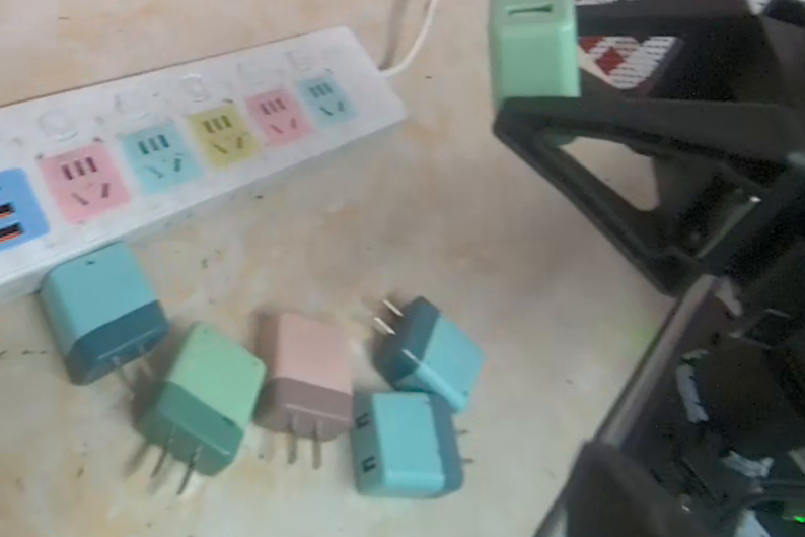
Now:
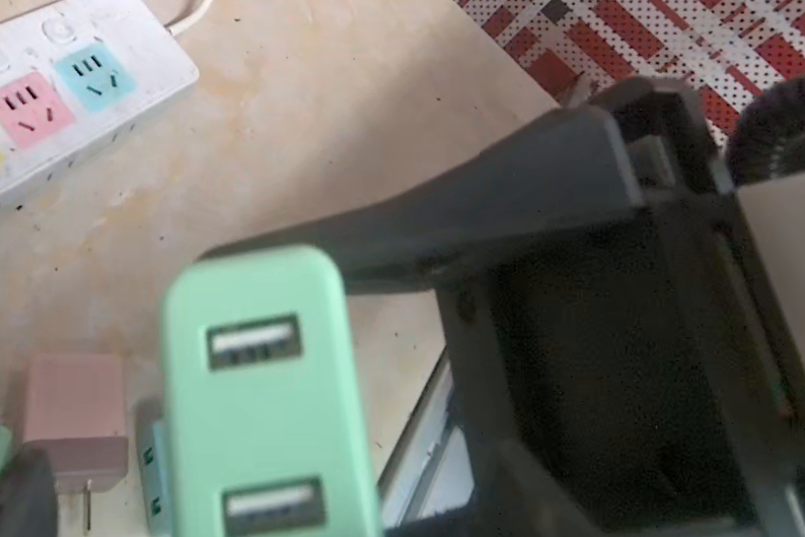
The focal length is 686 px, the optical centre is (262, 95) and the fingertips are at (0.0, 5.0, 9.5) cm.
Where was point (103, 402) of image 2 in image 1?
[334, 361]
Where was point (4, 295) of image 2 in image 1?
[248, 264]
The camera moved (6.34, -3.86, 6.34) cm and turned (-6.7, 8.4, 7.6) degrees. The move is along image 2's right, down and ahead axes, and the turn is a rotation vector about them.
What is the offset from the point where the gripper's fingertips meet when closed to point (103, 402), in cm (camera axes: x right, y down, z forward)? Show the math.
In image 1: (334, 361)
Lens distortion: small
With the camera's turn undone = (334, 361) rotated by (6.7, -8.4, -7.6) degrees = (260, 266)
Disparity in x = 260 - 103 = 157 px
Pixels from centre = 260 - 262 = -2 px
Depth = (focal length × move right - pixels from centre × move ahead) / disparity = (686 × 6.34 - (-2) × 6.34) / 157 = (4349.24 - (-12.68)) / 157 = 4361.92 / 157 = 27.8 cm
Right of the camera ≈ -6.5 cm
Down from the camera ≈ 11.7 cm
From the fingertips = (right, down, depth) - fingertips = (-6.5, 11.7, 27.8) - (0.0, 5.0, 9.5) = (-6.5, 6.7, 18.3) cm
Would closing now pinch that exact spot? no
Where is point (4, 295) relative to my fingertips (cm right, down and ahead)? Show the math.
In image 1: (248, 264)
Lens distortion: small
With the camera's turn undone = (248, 264) rotated by (6.7, -8.4, -7.6) degrees = (165, 189)
Disparity in x = 165 - 4 = 161 px
Pixels from centre = 165 - 262 = -97 px
Depth = (focal length × move right - pixels from centre × move ahead) / disparity = (686 × 6.34 - (-97) × 6.34) / 161 = (4349.24 - (-614.98)) / 161 = 4964.22 / 161 = 30.8 cm
Right of the camera ≈ -11.6 cm
Down from the camera ≈ 8.4 cm
From the fingertips = (right, down, depth) - fingertips = (-11.6, 8.4, 30.8) - (0.0, 5.0, 9.5) = (-11.6, 3.4, 21.3) cm
Would closing now pinch that exact spot? no
